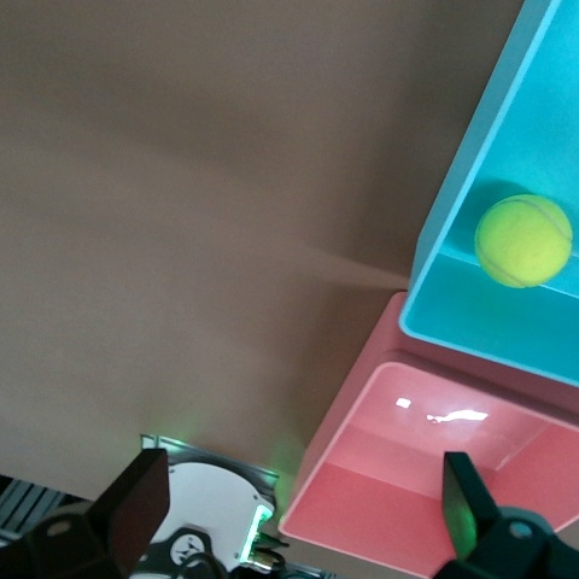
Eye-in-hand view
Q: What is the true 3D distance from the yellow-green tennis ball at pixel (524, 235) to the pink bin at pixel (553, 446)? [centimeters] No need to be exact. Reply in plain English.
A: distance from the yellow-green tennis ball at pixel (524, 235) to the pink bin at pixel (553, 446) is roughly 28 centimeters
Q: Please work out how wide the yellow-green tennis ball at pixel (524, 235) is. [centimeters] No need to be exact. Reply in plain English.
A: The yellow-green tennis ball at pixel (524, 235) is roughly 7 centimeters across.
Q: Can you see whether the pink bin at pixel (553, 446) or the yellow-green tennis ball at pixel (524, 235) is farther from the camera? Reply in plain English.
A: Of the pink bin at pixel (553, 446) and the yellow-green tennis ball at pixel (524, 235), the one with the larger depth is the pink bin.
